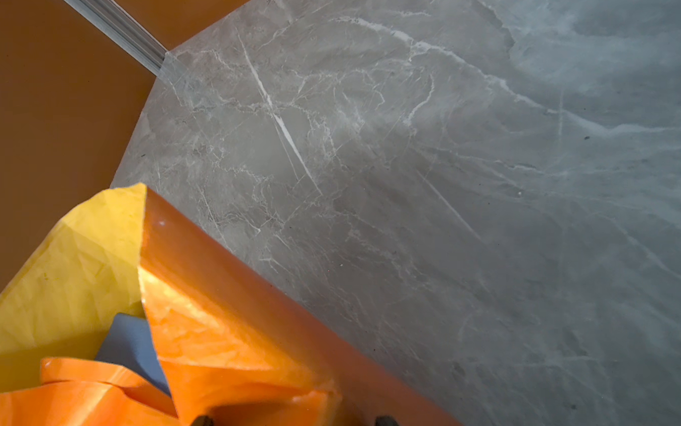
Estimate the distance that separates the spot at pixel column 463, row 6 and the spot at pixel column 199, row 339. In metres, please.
around 0.305m
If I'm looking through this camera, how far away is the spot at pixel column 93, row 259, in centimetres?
around 13.1cm
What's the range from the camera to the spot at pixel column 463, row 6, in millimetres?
around 293mm
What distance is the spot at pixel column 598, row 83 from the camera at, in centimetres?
around 21.5cm
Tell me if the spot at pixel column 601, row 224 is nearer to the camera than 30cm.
yes
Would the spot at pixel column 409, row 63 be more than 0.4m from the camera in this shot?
no
